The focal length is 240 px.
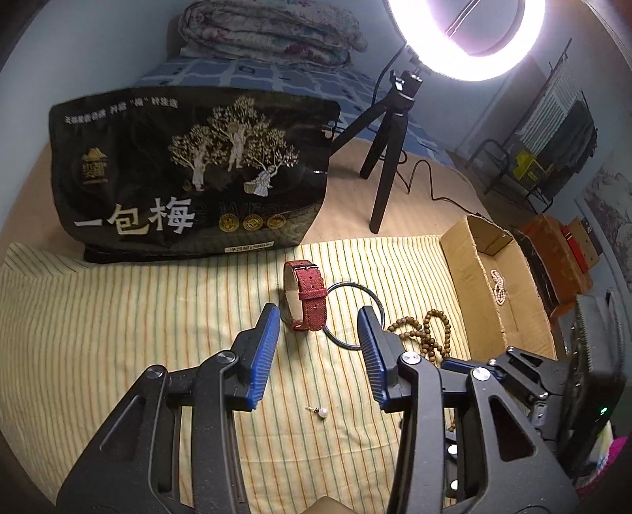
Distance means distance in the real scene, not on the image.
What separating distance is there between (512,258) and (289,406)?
42.5cm

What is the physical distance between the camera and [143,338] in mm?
147

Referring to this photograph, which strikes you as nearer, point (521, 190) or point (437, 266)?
point (437, 266)

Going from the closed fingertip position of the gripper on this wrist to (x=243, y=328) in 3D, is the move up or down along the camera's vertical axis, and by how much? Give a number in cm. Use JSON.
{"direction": "down", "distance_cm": 2.9}

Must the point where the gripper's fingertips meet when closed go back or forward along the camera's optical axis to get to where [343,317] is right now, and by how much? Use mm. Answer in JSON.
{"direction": "forward", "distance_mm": 91}

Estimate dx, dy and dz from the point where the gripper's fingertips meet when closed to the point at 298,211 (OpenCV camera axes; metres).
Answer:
(-0.015, -0.066, 0.070)

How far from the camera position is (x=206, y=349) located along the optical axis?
16.5 centimetres

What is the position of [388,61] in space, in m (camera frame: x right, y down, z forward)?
(0.456, -1.201, 1.157)

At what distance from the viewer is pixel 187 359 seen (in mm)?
154

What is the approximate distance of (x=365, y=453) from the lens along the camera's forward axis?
5.84 inches

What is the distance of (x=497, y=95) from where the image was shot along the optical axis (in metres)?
1.28

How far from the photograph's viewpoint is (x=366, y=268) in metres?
0.26

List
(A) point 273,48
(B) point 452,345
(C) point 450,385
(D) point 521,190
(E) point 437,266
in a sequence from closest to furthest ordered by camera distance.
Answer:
(C) point 450,385, (B) point 452,345, (E) point 437,266, (A) point 273,48, (D) point 521,190

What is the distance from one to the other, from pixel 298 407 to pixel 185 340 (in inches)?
4.06

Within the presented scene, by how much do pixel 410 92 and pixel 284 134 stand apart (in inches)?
6.26

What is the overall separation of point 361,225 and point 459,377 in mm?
257

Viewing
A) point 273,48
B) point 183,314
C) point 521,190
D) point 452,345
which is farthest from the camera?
point 521,190

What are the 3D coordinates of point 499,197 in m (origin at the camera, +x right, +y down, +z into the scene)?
(1.549, -0.445, 1.612)

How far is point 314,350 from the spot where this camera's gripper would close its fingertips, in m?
0.08

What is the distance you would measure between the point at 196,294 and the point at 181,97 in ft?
0.50

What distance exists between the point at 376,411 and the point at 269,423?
9.2 cm

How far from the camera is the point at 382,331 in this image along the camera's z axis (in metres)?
0.09

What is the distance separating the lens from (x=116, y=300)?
151 mm

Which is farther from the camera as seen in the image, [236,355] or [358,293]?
[358,293]

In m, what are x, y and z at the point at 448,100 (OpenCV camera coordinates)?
(1.007, -1.140, 1.397)

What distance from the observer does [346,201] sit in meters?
0.33

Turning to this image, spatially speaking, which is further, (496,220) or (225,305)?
(496,220)
